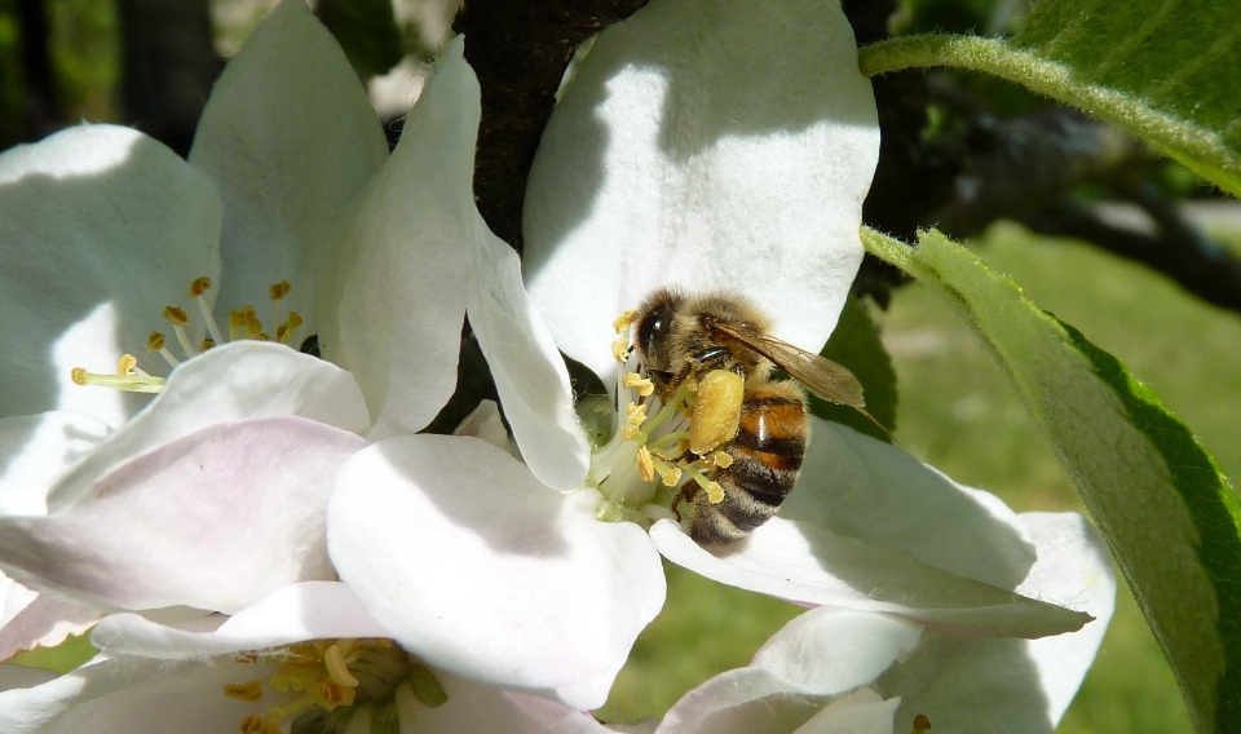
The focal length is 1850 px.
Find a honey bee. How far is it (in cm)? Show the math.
Location: (734, 403)
Edge pixels: (701, 295), (771, 514)
Apparent size = sqrt((771 - 701)^2 + (514 - 295)^2) = 230 px
Actual size ≈ 1.1 cm
Depth = focal length * actual size / apparent size = 1850 * 1.1 / 230 = 8.8 cm
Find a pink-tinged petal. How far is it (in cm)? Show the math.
Location: (864, 579)
Edge pixels: (650, 536), (1081, 626)
Apparent size = sqrt((1081 - 650)^2 + (626 - 536)^2) = 440 px
Actual size ≈ 2.0 cm
Depth = focal length * actual size / apparent size = 1850 * 2.0 / 440 = 8.4 cm
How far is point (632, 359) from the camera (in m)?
0.095
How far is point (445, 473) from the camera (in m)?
0.079
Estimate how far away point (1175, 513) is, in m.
0.074
